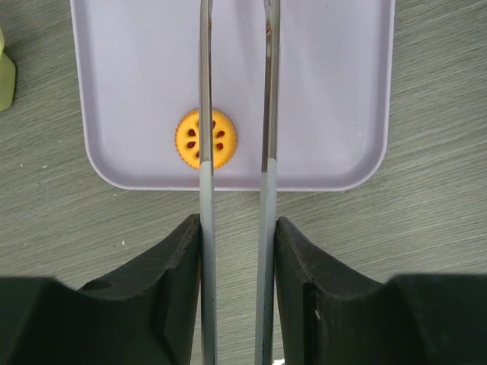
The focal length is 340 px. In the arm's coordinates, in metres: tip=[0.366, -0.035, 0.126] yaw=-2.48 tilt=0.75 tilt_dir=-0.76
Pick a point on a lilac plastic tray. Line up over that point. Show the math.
Lilac plastic tray: pixel (136, 27)
Where the gripper would land: (258, 186)
Gap right in the image ≈ -0.090 m
Gap up in the image ≈ 0.117 m
Image right, in the arm's axes = (cos(yaw), sin(yaw)) = (cos(-2.48), sin(-2.48)) = (-0.789, -0.614)
Image up, in the arm's axes = (-sin(yaw), cos(yaw)) = (0.614, -0.789)
Move = gap right × image right + gap up × image up = -0.090 × (-0.789, -0.614) + 0.117 × (0.614, -0.789) = (0.143, -0.037) m
Goal = tip + move = (0.366, -0.035) + (0.143, -0.037) = (0.509, -0.072) m
Distance to move = √(0.143² + (-0.037)²) = 0.148 m
Lined up already (within 0.02 m)? 0.148 ≥ 0.02, so no
